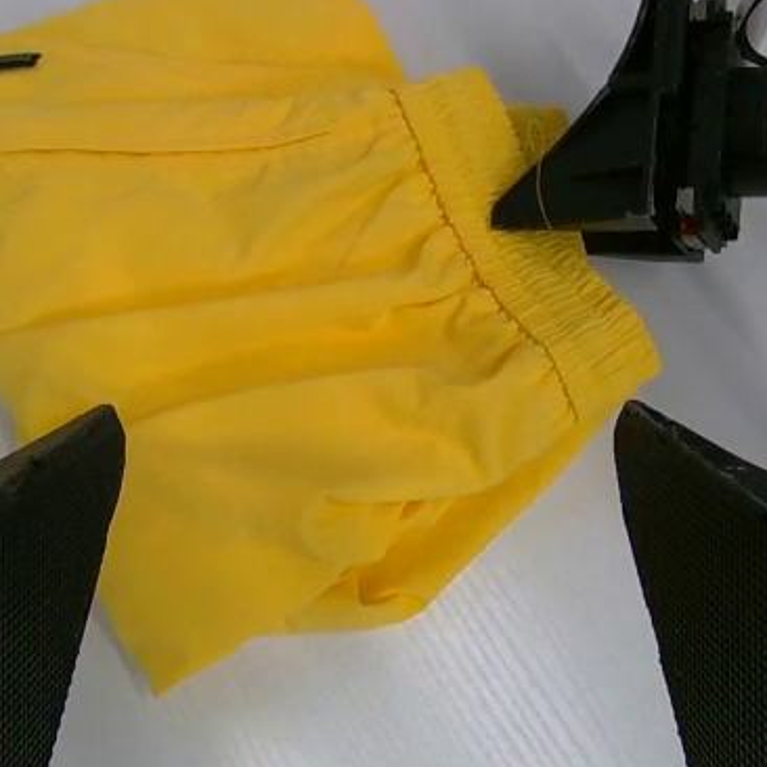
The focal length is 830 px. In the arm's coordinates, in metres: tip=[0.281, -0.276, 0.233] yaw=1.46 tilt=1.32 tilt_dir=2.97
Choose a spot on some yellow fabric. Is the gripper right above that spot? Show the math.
Yellow fabric: at (216, 225)
Where the gripper would land: (252, 578)
Gap right in the picture: about -0.026 m
Gap up in the picture: about 0.158 m
Picture right, in the arm's axes = (cos(yaw), sin(yaw)) = (cos(1.46), sin(1.46)) = (0.111, 0.994)
Picture up, in the arm's axes = (-sin(yaw), cos(yaw)) = (-0.994, 0.111)
Move = gap right * picture right + gap up * picture up = -0.026 * (0.111, 0.994) + 0.158 * (-0.994, 0.111) = (-0.160, -0.008) m
New position = tip + move = (0.281, -0.276) + (-0.160, -0.008) = (0.121, -0.284) m
Distance to move = sqrt((-0.160)^2 + (-0.008)^2) = 0.160 m
Lined up (within 0.02 m)? 0.160 >= 0.02, so no
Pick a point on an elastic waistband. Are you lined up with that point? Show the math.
Elastic waistband: at (543, 281)
Where the gripper would land: (252, 578)
Gap right in the picture: about 0.130 m
Gap up in the picture: about 0.140 m
Picture right, in the arm's axes = (cos(yaw), sin(yaw)) = (cos(1.46), sin(1.46)) = (0.111, 0.994)
Picture up, in the arm's axes = (-sin(yaw), cos(yaw)) = (-0.994, 0.111)
Move = gap right * picture right + gap up * picture up = 0.130 * (0.111, 0.994) + 0.140 * (-0.994, 0.111) = (-0.125, 0.145) m
New position = tip + move = (0.281, -0.276) + (-0.125, 0.145) = (0.156, -0.131) m
Distance to move = sqrt((-0.125)^2 + 0.145^2) = 0.191 m
Lined up (within 0.02 m)? 0.191 >= 0.02, so no
